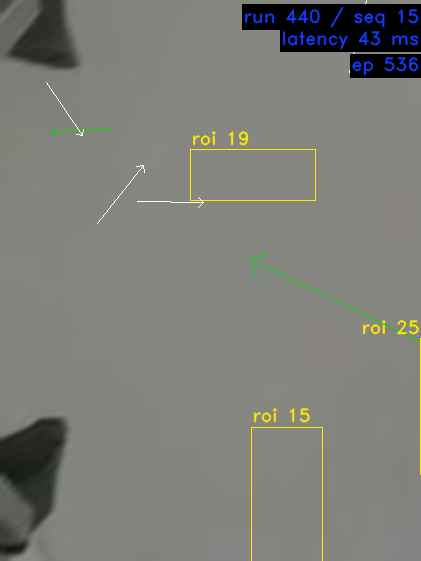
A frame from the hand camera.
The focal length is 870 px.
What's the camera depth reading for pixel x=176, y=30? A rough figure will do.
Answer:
About 67 cm.
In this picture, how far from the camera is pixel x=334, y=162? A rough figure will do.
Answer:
About 64 cm.
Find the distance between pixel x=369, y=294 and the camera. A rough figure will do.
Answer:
About 64 cm.
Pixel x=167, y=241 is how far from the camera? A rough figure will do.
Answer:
About 67 cm.
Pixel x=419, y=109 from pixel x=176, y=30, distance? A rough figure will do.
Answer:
About 20 cm.
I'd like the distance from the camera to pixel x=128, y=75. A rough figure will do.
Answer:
About 68 cm.
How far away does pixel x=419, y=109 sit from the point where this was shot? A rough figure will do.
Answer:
About 62 cm.
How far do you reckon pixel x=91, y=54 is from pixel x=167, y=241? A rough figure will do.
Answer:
About 16 cm.
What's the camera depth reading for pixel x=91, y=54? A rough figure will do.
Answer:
About 69 cm.
